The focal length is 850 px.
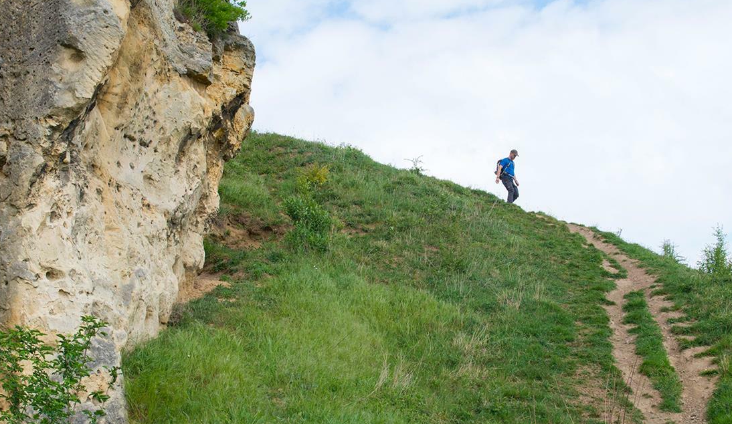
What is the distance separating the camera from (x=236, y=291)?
1356 centimetres

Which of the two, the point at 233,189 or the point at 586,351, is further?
the point at 233,189

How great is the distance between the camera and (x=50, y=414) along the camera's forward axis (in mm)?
7529

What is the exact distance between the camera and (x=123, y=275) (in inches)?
399

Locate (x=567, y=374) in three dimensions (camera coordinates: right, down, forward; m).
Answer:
(3.12, 2.53, 13.24)

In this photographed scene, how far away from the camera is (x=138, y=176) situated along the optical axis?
10.8 meters

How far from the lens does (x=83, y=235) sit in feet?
29.4

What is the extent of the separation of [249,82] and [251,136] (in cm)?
1070

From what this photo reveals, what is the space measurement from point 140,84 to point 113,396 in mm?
3924

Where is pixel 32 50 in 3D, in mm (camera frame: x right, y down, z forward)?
(-3331, -1616, 8438)

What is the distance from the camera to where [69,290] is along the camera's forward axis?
848cm

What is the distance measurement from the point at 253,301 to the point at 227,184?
5.91 metres

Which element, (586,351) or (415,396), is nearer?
(415,396)

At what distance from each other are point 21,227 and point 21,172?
0.54 meters

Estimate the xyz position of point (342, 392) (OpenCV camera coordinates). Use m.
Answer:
(-0.28, 2.19, 10.36)

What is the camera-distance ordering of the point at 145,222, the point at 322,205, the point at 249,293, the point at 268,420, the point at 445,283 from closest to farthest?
the point at 268,420 < the point at 145,222 < the point at 249,293 < the point at 445,283 < the point at 322,205

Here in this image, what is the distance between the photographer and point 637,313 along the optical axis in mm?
16576

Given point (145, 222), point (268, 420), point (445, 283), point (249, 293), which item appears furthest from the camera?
point (445, 283)

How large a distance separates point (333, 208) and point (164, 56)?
8970 mm

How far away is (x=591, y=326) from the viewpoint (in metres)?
15.9

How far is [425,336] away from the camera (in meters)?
13.6

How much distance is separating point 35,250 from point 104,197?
1792 millimetres

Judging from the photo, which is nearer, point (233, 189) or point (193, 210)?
point (193, 210)
